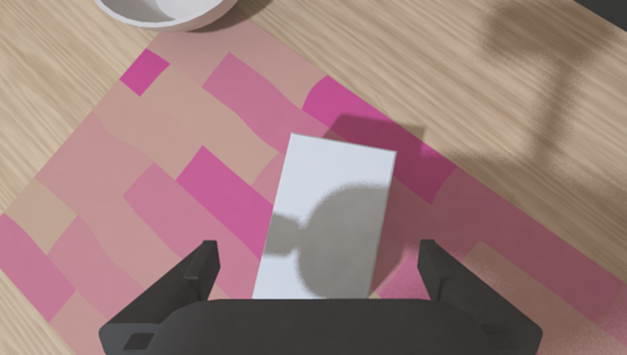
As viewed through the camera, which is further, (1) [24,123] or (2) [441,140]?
(1) [24,123]

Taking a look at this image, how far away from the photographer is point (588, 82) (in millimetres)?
203

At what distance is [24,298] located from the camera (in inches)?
8.82

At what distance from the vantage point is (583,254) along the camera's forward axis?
0.187m

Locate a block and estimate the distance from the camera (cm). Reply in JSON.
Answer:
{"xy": [325, 220], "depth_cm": 15.6}

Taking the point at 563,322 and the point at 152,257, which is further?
the point at 152,257

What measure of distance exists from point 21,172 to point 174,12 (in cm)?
15.5

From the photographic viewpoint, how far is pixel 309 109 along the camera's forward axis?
221 millimetres

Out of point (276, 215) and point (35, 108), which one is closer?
point (276, 215)

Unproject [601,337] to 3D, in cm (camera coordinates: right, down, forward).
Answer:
(15.0, 8.3, 17.9)

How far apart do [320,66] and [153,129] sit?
12.0cm

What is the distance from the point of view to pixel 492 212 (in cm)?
19.7

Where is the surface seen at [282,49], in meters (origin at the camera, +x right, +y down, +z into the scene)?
(-0.021, -0.085, 0.231)

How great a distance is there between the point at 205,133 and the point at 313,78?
80 millimetres

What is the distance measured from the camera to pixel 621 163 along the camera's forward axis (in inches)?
7.60

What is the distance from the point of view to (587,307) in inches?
7.19

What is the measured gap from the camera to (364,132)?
214 millimetres

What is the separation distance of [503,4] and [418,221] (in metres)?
0.148
